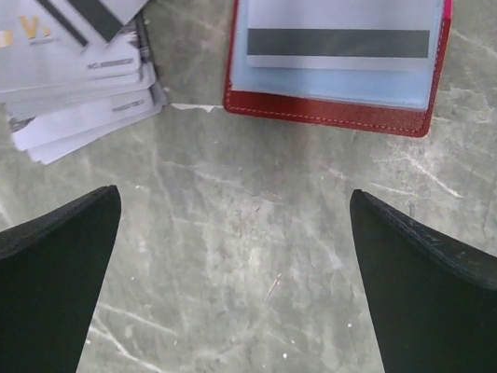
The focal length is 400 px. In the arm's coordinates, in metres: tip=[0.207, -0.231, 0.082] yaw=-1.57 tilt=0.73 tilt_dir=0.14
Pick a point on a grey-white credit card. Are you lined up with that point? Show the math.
Grey-white credit card: pixel (343, 6)
Where the gripper would land if lowered straight down: (257, 160)
Gap right in the picture ≈ 0.042 m
Gap up in the picture ≈ 0.079 m
Picture right, in the arm's axes = (cos(yaw), sin(yaw)) = (cos(-1.57), sin(-1.57)) = (0.001, -1.000)
Picture up, in the arm's axes = (-sin(yaw), cos(yaw)) = (1.000, 0.001)
Move = gap right · picture right + gap up · picture up = 0.042 · (0.001, -1.000) + 0.079 · (1.000, 0.001) = (0.079, -0.042) m
Goal = tip + move = (0.207, -0.231) + (0.079, -0.042) = (0.286, -0.273) m
Length of the move = √(0.079² + (-0.042)²) = 0.089 m
Lined up (within 0.02 m)? 0.089 ≥ 0.02, so no
